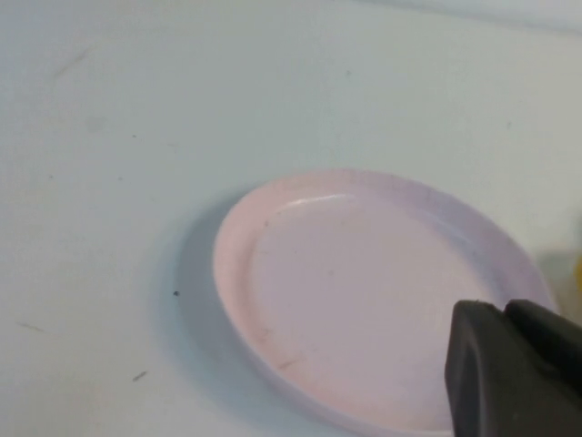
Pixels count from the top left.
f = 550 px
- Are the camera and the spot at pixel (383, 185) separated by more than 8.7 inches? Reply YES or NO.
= YES
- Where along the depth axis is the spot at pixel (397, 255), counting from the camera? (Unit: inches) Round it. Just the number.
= 13
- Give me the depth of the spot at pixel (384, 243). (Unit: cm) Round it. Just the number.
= 34
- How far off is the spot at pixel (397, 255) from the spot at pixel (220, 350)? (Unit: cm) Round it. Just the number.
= 13
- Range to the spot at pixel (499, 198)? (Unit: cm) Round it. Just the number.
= 41
